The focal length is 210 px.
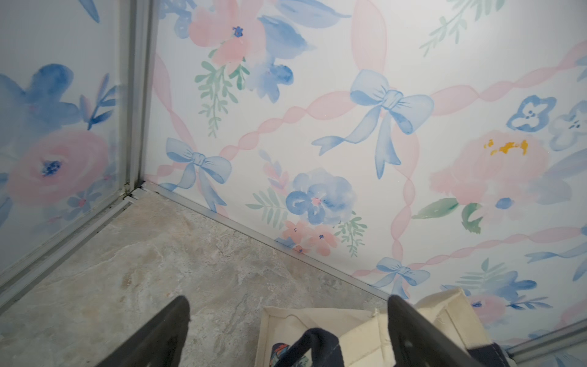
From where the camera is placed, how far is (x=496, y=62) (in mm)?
305

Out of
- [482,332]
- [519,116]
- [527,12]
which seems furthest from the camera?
[519,116]

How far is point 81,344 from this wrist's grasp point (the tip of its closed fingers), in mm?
317

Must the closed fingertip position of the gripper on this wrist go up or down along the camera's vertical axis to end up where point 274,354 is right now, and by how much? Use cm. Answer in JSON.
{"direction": "down", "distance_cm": 16.3}

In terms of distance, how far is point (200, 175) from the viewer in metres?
0.455

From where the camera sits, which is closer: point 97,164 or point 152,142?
point 97,164

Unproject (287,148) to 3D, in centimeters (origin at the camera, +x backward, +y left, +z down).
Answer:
(-40.4, 0.4, -7.1)

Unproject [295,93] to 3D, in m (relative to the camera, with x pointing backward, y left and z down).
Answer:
(-0.354, -0.010, -0.151)

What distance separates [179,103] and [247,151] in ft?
0.481

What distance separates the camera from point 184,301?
91 mm

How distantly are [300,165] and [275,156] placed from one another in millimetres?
56

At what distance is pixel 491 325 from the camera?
1.994 ft

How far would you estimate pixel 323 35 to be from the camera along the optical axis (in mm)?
310

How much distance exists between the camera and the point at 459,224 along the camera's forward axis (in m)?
0.450

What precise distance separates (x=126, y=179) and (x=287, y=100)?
38.0cm

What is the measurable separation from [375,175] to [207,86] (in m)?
0.354

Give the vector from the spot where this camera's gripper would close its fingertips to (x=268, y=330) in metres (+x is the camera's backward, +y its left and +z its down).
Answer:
(-0.224, 0.032, 0.158)

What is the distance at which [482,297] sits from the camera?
0.552m

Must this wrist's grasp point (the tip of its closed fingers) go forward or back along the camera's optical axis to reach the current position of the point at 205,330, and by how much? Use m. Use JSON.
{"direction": "forward", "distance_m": 0.217}

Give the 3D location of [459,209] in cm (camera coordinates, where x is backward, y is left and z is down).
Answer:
(-43.3, -35.8, 4.5)

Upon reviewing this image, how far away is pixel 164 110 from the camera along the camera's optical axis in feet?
1.285

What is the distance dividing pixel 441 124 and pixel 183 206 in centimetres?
52.3

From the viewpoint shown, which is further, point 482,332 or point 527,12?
point 527,12

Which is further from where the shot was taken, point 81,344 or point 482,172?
point 482,172

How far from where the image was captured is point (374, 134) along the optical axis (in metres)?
0.375

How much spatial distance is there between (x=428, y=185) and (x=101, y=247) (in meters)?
0.591

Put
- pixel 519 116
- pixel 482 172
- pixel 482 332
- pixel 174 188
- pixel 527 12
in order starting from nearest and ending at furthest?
pixel 482 332 < pixel 527 12 < pixel 519 116 < pixel 482 172 < pixel 174 188
